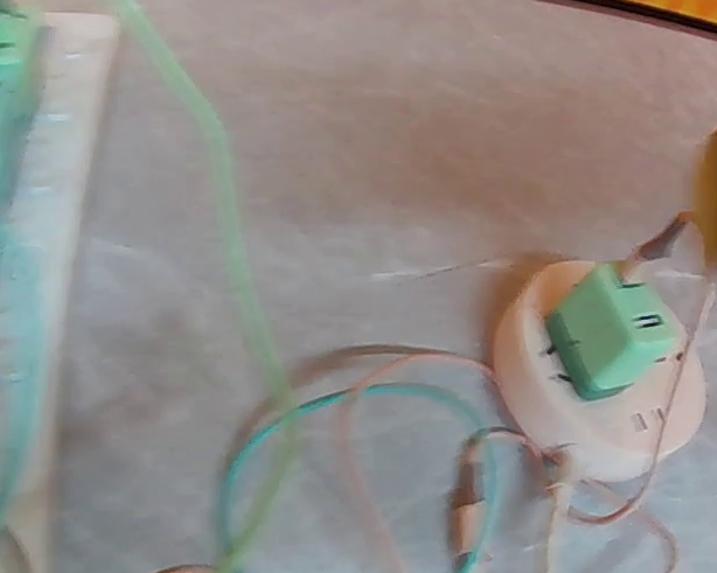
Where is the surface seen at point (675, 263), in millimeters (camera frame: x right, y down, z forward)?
(180, -17, 421)

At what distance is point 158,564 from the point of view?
0.861 ft

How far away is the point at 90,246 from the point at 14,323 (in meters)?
0.07

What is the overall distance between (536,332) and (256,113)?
17.9 centimetres

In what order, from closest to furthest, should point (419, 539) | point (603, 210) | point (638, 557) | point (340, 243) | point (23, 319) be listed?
1. point (23, 319)
2. point (419, 539)
3. point (638, 557)
4. point (340, 243)
5. point (603, 210)

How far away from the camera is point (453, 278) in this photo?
0.37 meters

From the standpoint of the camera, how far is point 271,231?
13.94 inches

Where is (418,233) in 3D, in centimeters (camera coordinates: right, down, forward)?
(2.9, -2.5, 37.7)

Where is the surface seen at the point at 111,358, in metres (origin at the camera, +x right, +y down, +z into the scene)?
(-0.098, 0.027, 0.300)

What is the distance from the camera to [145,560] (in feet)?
0.86

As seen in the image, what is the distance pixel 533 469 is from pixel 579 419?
1.22 inches

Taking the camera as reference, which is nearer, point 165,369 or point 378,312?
point 165,369

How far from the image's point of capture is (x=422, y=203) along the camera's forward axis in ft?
1.27

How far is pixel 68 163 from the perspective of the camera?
310 millimetres

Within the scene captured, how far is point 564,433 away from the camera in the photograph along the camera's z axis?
1.038 feet

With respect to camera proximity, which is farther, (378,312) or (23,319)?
(378,312)

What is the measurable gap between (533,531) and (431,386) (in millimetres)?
75

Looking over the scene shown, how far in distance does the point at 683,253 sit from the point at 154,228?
0.29 meters

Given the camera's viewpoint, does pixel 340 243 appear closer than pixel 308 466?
No

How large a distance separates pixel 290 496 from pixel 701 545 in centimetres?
19.5

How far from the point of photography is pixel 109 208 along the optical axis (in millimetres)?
338

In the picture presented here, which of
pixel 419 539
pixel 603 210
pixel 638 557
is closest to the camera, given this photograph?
pixel 419 539

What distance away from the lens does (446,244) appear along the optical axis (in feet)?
1.24
